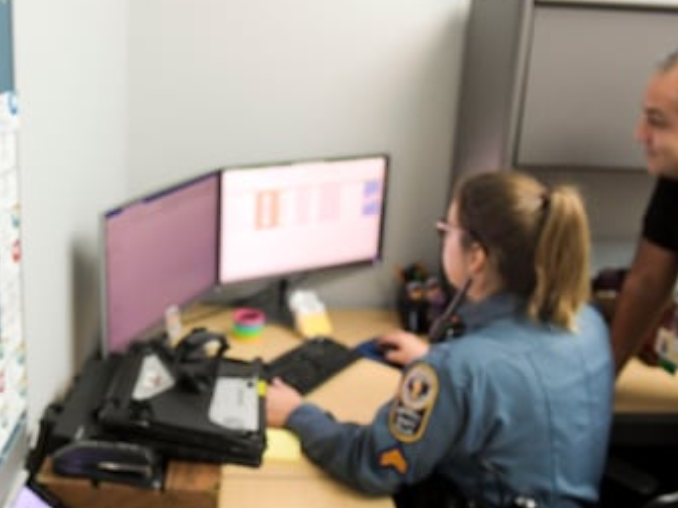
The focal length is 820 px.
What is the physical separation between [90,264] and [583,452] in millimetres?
1081

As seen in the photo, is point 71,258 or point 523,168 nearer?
point 71,258

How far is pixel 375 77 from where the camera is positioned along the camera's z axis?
2401 mm

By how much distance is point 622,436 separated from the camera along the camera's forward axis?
214 centimetres

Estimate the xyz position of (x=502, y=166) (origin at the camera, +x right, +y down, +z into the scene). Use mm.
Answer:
(410, -221, 2137)

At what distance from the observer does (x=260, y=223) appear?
2251 mm

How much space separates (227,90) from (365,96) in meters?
0.40

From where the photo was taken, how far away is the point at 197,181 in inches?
79.2

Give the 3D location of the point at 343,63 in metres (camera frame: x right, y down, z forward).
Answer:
(0.01, -0.55, 2.37)

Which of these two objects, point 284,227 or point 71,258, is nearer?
point 71,258

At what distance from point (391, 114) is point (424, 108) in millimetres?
96

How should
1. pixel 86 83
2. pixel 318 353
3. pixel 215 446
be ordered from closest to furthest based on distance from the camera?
pixel 215 446, pixel 86 83, pixel 318 353

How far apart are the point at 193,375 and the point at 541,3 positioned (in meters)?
1.22

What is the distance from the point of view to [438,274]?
2575mm

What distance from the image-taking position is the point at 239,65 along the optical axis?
2.32 m

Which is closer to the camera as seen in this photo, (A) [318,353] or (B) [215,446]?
(B) [215,446]

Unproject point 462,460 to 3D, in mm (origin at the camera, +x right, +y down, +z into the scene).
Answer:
(226, 384, 1567)

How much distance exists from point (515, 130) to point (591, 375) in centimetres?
74

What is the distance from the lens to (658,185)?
2.13 m

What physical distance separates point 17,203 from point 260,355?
1.04m

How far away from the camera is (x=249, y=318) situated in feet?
7.45

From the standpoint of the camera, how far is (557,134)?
2.15 meters

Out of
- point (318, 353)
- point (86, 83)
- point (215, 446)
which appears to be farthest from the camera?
point (318, 353)
